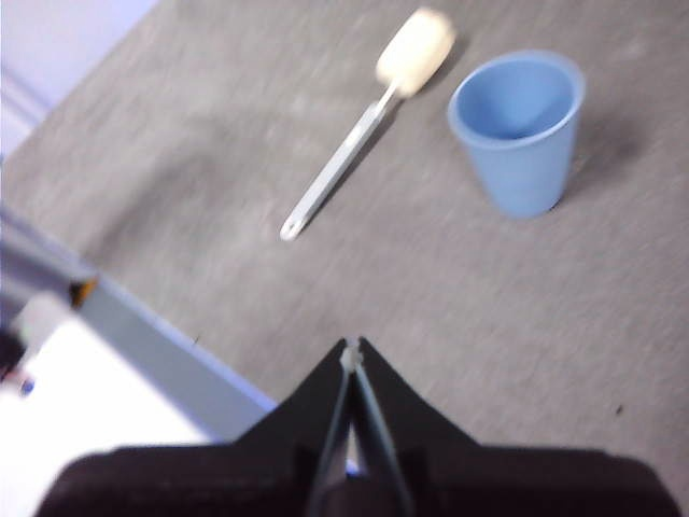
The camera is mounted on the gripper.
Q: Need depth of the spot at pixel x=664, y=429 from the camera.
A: 29.7 cm.
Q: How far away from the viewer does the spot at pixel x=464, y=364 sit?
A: 35.8 cm.
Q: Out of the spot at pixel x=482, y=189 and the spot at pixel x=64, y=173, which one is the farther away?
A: The spot at pixel x=64, y=173.
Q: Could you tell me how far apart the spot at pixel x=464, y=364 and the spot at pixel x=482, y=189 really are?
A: 15.7 cm.
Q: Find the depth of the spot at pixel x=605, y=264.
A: 35.7 cm.
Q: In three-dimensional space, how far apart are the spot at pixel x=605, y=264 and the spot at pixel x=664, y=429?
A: 11.7 cm.
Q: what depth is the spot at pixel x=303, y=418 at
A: 8.8 cm.
